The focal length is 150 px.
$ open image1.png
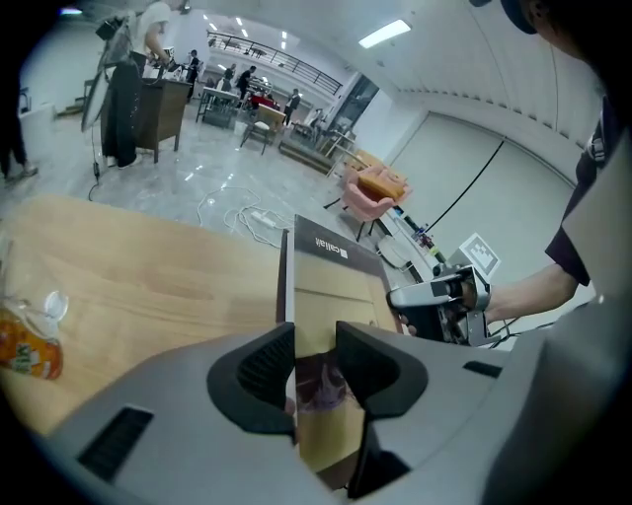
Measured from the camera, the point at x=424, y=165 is 2.5 m away.
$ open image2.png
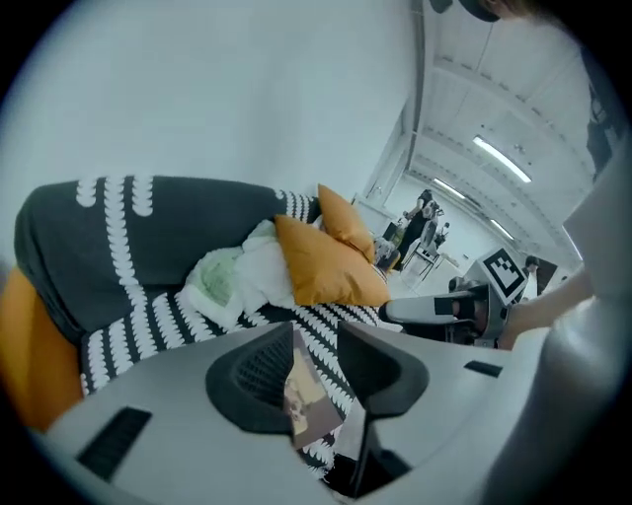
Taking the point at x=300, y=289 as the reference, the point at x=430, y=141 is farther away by 2.2 m.
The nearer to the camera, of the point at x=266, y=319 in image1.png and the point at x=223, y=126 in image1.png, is the point at x=266, y=319 in image1.png.
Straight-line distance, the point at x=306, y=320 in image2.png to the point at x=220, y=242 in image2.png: 0.4 m.
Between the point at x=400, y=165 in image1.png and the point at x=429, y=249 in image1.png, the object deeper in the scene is the point at x=400, y=165 in image1.png.
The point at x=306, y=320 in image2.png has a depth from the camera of 0.4 m.
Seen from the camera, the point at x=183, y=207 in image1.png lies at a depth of 0.8 m.
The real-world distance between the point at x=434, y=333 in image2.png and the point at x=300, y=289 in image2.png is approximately 0.3 m.
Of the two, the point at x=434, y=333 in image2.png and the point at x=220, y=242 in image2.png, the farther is the point at x=220, y=242 in image2.png.
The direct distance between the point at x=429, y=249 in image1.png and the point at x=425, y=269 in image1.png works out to 0.3 m.
